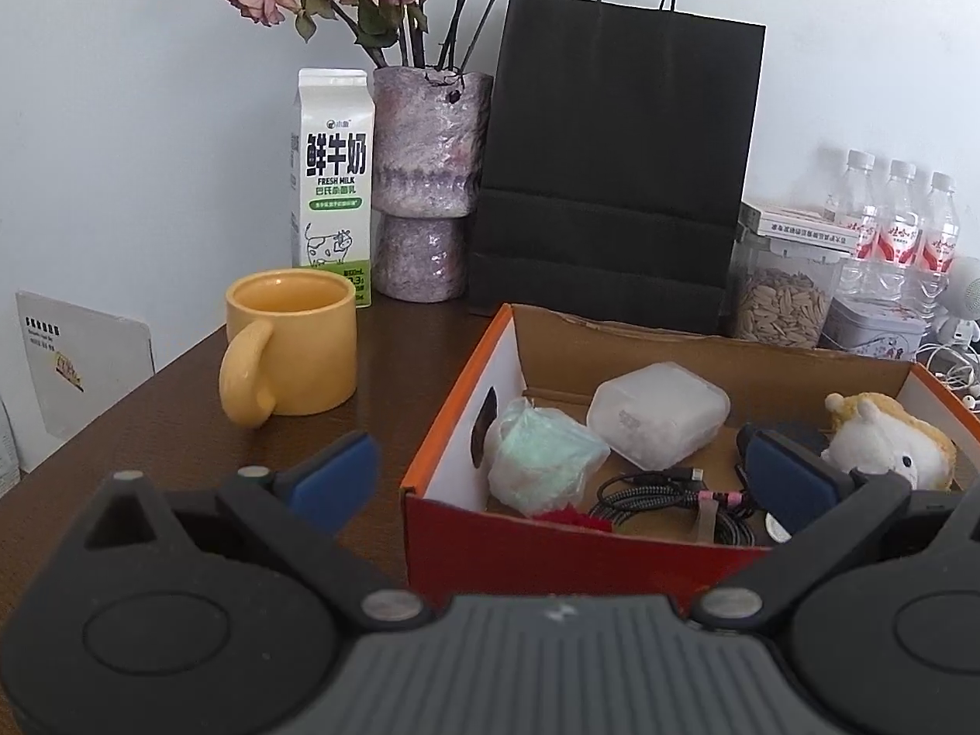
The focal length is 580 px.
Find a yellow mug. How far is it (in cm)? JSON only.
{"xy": [288, 362], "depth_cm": 34.2}
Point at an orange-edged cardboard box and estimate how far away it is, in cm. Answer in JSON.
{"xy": [551, 358], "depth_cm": 42.4}
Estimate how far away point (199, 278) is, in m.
0.722
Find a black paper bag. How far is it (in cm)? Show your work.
Location: (620, 120)
Edges: (491, 107), (749, 142)
Size in pixels = √((749 − 491)² + (142 − 107)²) = 260 px
Actual size ≈ 24.9 cm
Depth = focal length × actual size ÷ size in pixels = 580 × 24.9 ÷ 260 = 55.5 cm
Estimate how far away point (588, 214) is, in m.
0.558
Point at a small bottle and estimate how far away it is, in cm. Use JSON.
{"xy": [853, 201], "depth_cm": 61.3}
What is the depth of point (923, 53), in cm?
58.1
